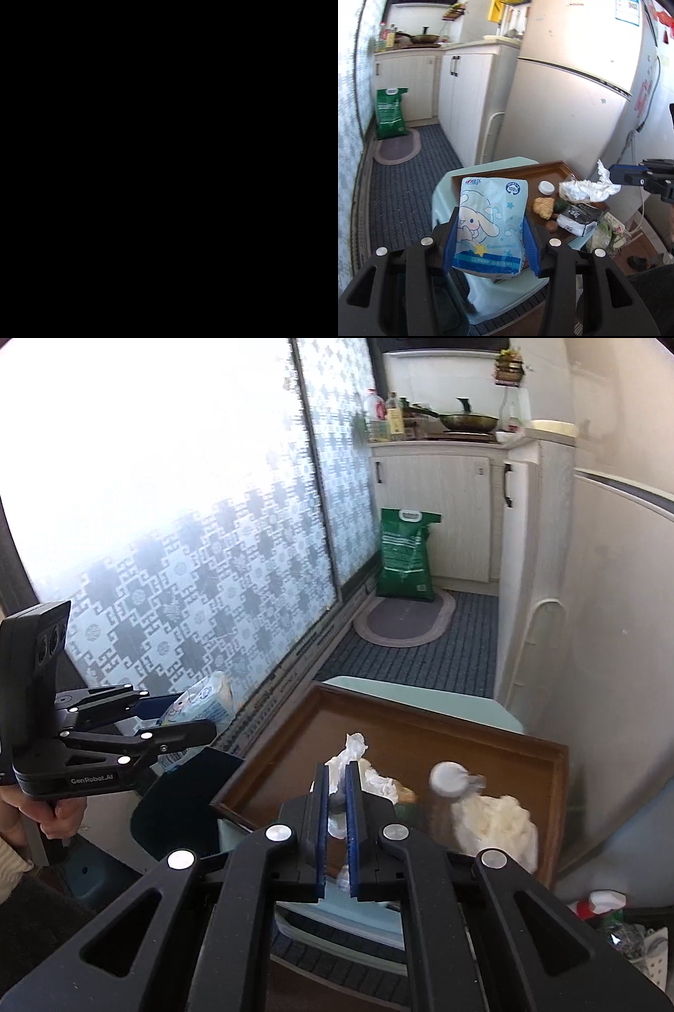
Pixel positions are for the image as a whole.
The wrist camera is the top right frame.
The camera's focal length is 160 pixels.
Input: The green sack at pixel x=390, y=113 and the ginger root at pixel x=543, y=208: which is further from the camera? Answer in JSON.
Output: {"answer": "green sack"}
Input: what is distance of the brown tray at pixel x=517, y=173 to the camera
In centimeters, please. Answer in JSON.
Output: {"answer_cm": 31.8}
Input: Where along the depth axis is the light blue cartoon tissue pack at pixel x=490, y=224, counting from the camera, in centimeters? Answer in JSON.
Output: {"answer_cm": 10.1}
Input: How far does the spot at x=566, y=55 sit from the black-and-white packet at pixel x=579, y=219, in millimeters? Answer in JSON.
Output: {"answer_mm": 388}
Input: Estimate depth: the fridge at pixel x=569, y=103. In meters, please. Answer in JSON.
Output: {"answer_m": 0.361}
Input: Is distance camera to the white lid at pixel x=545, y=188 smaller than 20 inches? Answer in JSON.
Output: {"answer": true}
